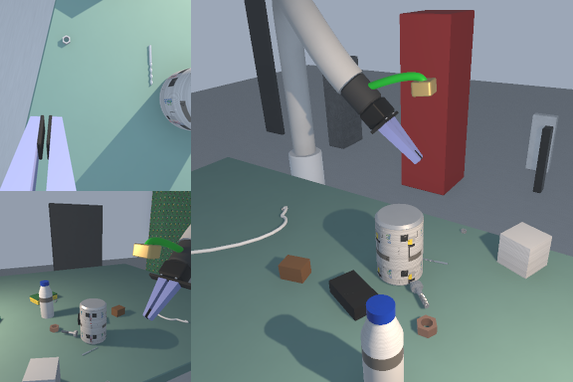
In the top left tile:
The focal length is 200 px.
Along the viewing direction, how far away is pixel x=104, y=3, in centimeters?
26.3cm from the camera.
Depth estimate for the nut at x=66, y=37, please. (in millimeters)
Maybe 250mm.
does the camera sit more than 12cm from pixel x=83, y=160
Yes.
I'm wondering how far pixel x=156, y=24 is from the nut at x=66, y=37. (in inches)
Somewhere around 4.6in.
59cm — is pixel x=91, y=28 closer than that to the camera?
Yes.
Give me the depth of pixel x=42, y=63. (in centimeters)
The depth is 24.6cm.
